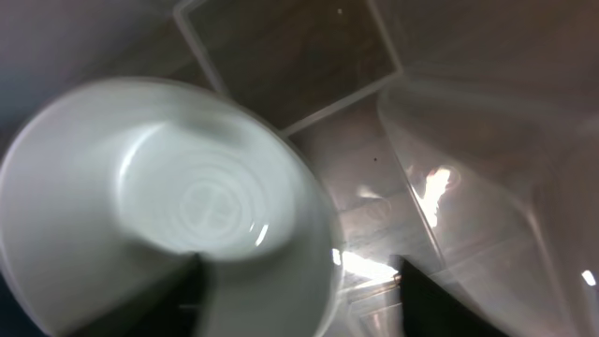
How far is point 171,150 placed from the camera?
138 millimetres

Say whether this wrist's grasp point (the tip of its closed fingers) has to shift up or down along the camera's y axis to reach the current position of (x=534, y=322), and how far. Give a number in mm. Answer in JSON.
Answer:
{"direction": "down", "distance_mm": 49}

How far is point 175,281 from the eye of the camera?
7.4cm

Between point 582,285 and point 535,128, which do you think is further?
point 582,285

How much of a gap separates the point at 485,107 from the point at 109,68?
0.174 m

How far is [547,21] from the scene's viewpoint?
0.122 metres

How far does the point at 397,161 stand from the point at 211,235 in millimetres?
98

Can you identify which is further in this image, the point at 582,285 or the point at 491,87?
the point at 582,285

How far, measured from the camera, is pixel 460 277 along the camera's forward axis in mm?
159

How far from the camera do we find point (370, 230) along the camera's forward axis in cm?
15.6

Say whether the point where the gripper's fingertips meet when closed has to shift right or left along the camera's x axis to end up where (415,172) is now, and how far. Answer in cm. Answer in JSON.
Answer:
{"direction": "right", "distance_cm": 5.7}

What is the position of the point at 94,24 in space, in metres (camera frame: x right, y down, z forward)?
(-0.093, -0.065, 0.138)

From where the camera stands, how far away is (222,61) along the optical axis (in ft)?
0.451

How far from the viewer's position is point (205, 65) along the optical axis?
13.9 centimetres

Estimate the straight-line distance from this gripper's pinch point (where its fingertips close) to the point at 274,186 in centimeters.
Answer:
5.5

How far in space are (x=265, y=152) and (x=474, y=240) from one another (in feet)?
0.372

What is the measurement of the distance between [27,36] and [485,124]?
0.216 meters

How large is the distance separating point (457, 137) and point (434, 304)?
97 millimetres

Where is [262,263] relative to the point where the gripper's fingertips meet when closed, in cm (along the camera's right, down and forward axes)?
(-1.7, 1.4, 6.0)

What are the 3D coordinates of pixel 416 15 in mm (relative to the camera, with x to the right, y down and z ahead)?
(50, -63, 125)

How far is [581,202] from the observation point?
0.142 m

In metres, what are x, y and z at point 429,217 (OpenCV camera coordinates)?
(0.066, 0.025, 0.151)

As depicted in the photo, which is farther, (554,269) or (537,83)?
(554,269)

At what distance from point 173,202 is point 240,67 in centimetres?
7.2

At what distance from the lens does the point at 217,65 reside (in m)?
0.138
